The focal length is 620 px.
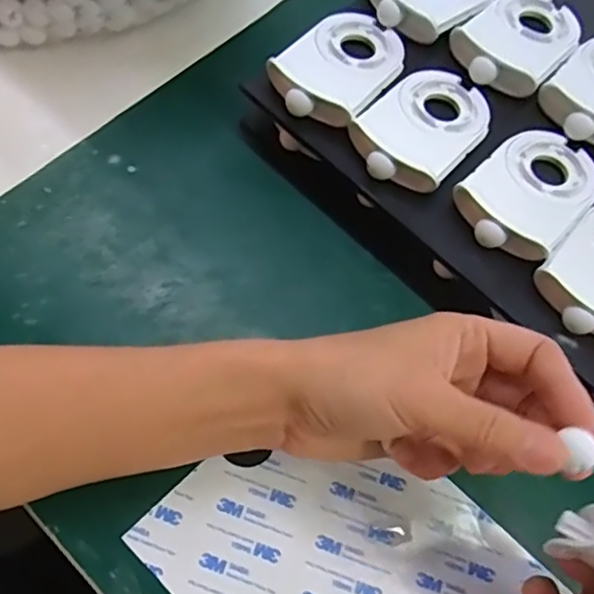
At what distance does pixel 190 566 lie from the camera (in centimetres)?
28.2

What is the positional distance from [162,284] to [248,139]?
4.64 inches

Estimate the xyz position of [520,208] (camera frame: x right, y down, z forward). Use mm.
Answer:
(117, -46, 347)

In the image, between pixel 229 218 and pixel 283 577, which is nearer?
pixel 283 577

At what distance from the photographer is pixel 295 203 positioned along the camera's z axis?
391 mm

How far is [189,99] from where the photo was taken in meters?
0.420

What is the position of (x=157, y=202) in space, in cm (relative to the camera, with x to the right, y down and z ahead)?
(-8.4, -5.6, 37.8)

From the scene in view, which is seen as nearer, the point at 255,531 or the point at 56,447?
the point at 56,447

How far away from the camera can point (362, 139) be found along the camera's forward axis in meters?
0.361

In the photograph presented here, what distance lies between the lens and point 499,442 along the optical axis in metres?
0.233

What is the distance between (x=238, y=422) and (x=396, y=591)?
0.116m

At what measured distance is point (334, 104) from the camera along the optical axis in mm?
357

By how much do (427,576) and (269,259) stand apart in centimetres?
19.1

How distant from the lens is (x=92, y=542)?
28.2 cm

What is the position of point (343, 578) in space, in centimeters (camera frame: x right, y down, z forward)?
(2.2, 13.5, 28.8)

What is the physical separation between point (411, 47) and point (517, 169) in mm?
103

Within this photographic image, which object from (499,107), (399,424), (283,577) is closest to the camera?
(399,424)

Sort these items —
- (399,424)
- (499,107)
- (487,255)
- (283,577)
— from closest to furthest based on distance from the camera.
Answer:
(399,424) → (283,577) → (487,255) → (499,107)

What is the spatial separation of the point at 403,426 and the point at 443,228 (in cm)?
14.8

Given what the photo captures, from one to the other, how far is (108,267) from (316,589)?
20.6 cm

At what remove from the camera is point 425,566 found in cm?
29.7

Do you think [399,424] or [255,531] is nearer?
[399,424]

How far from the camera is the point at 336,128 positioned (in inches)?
14.59
